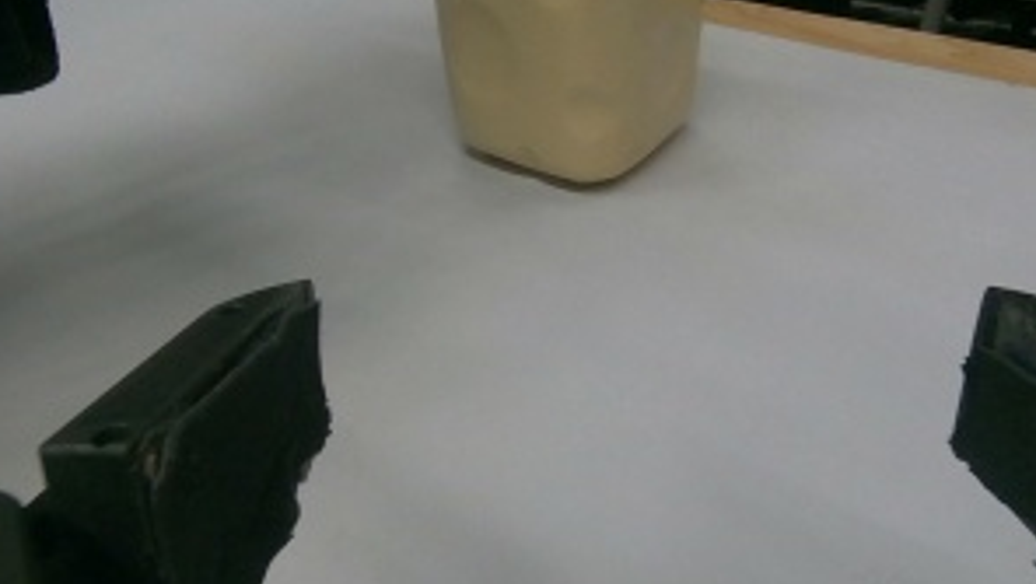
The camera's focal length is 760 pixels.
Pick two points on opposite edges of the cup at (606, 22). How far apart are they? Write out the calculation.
Physical size ≈ 9.7 cm
Opposite edges: (439, 22), (698, 22)
Size in the image = 698 − 439 = 259 px
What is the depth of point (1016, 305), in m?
0.08
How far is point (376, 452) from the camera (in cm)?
20.1
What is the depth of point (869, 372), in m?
0.22
